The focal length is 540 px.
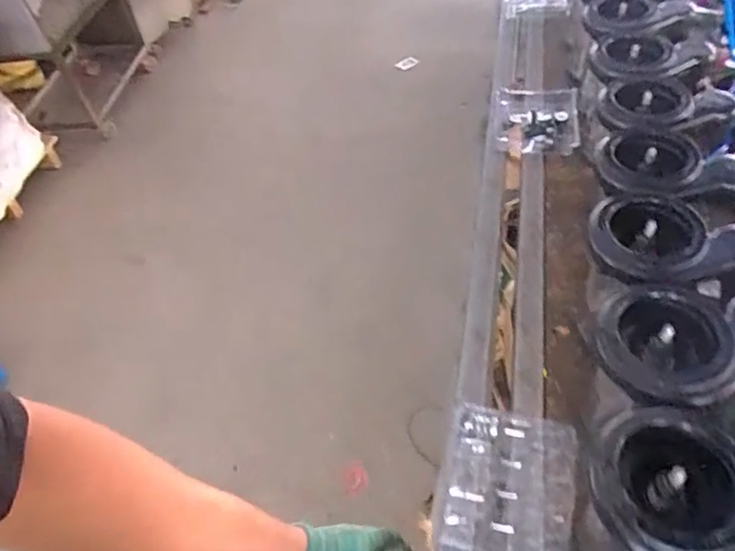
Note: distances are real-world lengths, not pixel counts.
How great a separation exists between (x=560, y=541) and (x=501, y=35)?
1071 mm

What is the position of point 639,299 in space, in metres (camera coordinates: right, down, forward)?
(0.255, 0.023, 0.500)

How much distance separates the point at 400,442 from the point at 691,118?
4.100 feet

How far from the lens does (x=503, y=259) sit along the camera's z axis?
151.9cm

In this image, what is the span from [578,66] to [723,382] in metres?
0.731

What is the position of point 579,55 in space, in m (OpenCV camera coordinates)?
(0.391, -0.404, 0.987)

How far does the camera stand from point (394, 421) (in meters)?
1.763

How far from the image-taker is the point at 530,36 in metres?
1.122

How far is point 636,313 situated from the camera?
49.9 cm

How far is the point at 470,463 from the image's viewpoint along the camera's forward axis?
60.0 centimetres

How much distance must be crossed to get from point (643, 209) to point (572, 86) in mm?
524

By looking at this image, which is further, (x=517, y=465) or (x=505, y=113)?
(x=505, y=113)

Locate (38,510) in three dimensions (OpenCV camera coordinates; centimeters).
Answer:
(-22.8, 16.3, 38.6)

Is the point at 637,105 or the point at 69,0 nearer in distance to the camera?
the point at 637,105

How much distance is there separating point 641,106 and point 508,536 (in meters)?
0.555

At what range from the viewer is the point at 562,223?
2.689 ft

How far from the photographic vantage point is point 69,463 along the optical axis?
0.394m

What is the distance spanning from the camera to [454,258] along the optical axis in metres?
1.854

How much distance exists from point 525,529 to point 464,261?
1.318m

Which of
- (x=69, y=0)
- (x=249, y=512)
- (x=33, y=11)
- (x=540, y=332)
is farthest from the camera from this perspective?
(x=69, y=0)

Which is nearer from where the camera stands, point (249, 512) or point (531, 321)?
point (249, 512)

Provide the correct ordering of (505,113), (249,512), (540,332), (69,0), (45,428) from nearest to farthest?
(45,428) < (249,512) < (540,332) < (505,113) < (69,0)

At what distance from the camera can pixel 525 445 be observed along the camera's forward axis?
0.603m
